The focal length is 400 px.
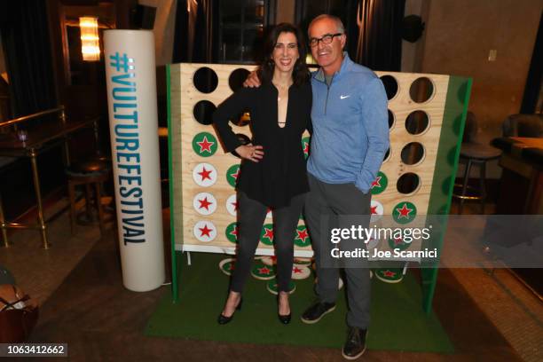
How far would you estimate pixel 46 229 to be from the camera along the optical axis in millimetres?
3357

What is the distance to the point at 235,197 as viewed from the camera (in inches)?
97.0

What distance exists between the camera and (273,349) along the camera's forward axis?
206 centimetres

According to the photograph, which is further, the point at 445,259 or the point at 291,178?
the point at 445,259

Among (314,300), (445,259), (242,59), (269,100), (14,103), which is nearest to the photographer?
(269,100)

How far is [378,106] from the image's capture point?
1.69m

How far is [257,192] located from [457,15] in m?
4.40

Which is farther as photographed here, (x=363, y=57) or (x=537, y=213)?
(x=363, y=57)

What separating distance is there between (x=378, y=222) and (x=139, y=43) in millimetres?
1725

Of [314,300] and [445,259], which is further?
[445,259]

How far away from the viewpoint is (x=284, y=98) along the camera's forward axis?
6.16 ft

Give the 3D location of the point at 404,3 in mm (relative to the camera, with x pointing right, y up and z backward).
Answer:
(1772, 2377, -5320)

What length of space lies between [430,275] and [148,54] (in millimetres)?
2051

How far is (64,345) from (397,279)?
6.84 feet

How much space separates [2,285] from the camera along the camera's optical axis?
2.05 m

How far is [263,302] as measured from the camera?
2.43 metres

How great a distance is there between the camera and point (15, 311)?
1.96 metres

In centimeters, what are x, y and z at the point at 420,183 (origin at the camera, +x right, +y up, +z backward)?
(89, -1, -239)

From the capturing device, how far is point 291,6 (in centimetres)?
557

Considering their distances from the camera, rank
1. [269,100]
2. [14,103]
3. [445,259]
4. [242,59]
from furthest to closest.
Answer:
[242,59] > [14,103] > [445,259] > [269,100]

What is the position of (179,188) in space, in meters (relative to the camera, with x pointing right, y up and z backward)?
(-0.55, -0.04, -2.37)

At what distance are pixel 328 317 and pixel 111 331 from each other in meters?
1.22

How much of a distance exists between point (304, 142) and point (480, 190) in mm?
2896
